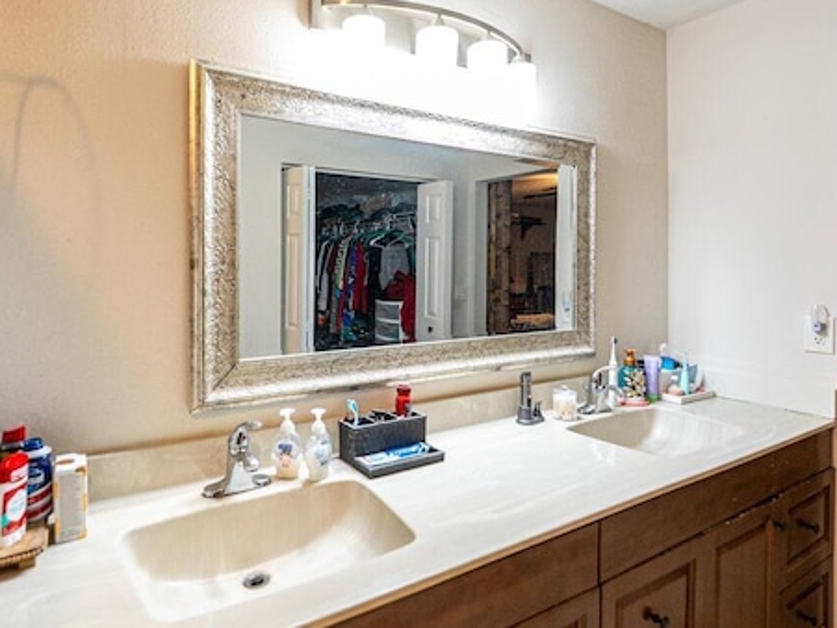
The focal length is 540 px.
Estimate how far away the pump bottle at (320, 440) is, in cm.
122.7
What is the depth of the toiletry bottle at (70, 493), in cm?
98.1
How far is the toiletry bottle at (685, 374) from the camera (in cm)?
193.9
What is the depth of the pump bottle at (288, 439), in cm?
122.9
